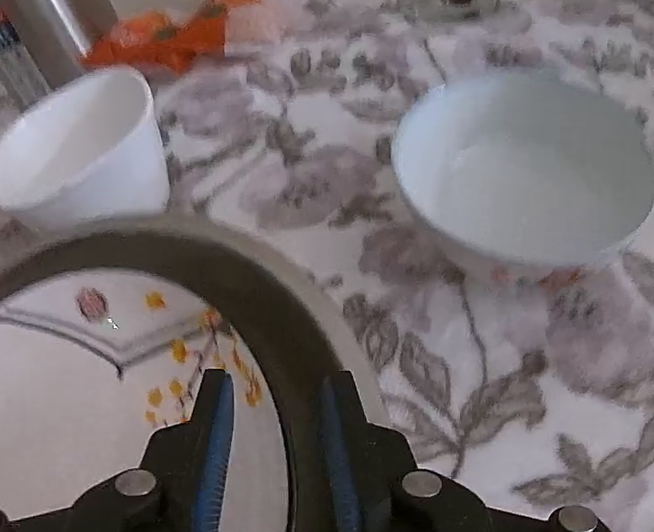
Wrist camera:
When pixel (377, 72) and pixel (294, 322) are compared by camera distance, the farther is pixel (377, 72).
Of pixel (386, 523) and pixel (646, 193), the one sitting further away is pixel (646, 193).
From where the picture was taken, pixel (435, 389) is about 200 mm away.
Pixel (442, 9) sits 358 mm from the camera.
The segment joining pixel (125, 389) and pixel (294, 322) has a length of 78 mm.
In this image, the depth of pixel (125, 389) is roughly 185 mm.
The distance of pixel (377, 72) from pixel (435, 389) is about 227 mm.
